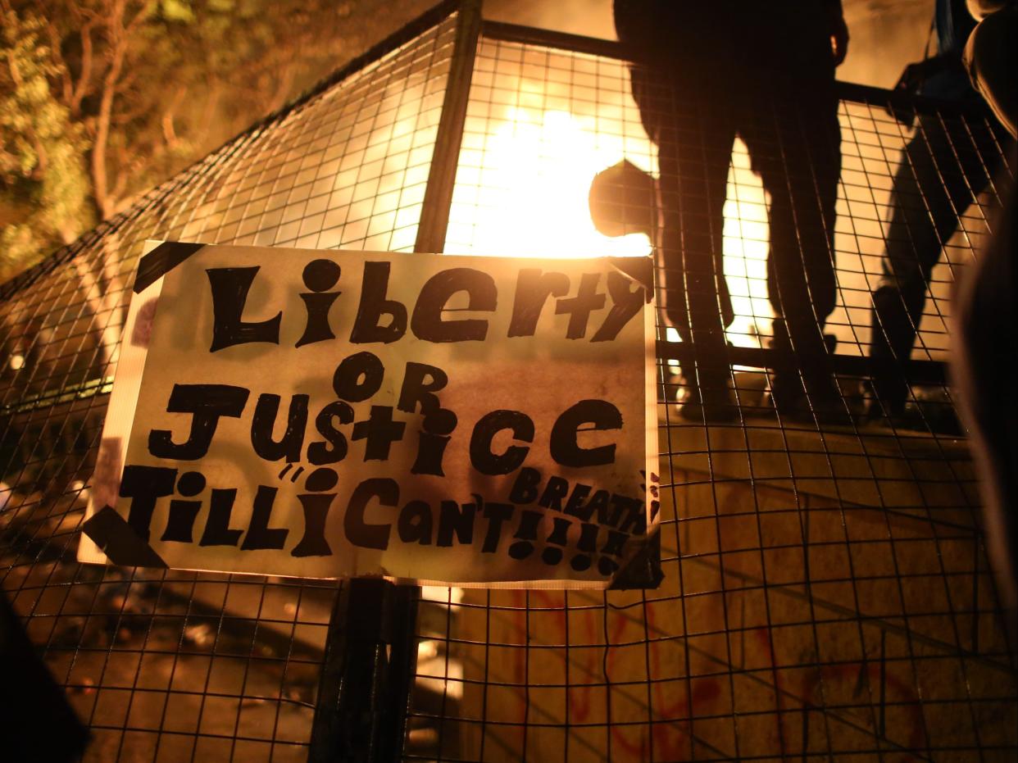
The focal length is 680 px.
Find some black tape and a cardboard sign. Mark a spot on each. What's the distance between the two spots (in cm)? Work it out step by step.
Black tape: at (120, 540), depth ~ 70.8 cm
Cardboard sign: at (379, 417), depth ~ 72.6 cm
Gap in the image plane ~ 29.4 cm
Depth gap = 72.6 - 70.8 = 1.8 cm
Total distance = sqrt(gap in the image plane**2 + depth gap**2) = sqrt(29.4**2 + 1.8**2) = 29.5 cm
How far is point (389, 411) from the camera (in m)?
0.727
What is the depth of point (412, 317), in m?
0.761
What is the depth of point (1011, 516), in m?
0.447
